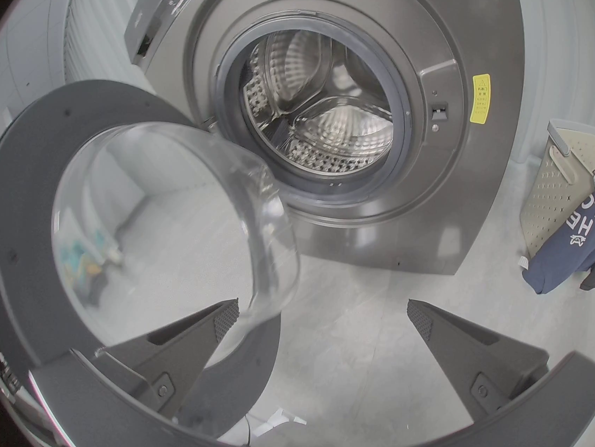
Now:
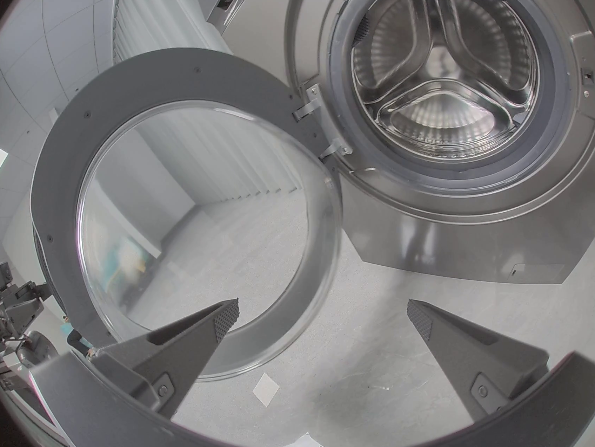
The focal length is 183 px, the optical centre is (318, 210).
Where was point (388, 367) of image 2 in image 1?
[301, 336]
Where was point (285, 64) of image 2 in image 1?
[188, 105]
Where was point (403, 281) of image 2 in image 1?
[315, 266]
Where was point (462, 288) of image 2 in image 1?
[362, 273]
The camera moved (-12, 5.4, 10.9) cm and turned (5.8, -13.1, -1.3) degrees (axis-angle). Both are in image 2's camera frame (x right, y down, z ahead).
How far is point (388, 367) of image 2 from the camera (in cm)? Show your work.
Match in image 1: (301, 336)
Lens distortion: too large to triangulate
Estimated depth ≈ 33.6 cm
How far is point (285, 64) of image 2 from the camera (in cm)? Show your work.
Match in image 1: (188, 105)
Lens distortion: too large to triangulate
Estimated depth ≈ 24.2 cm
